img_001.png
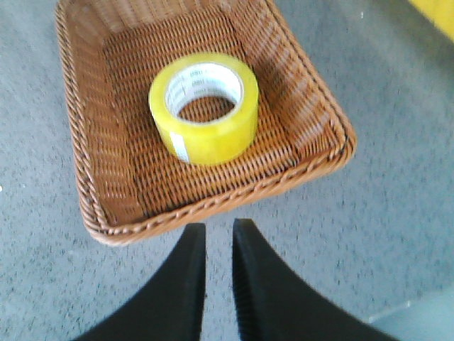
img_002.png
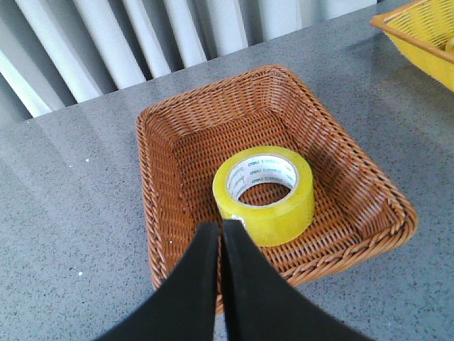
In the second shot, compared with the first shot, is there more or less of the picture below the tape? less
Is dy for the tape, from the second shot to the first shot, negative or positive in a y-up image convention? positive
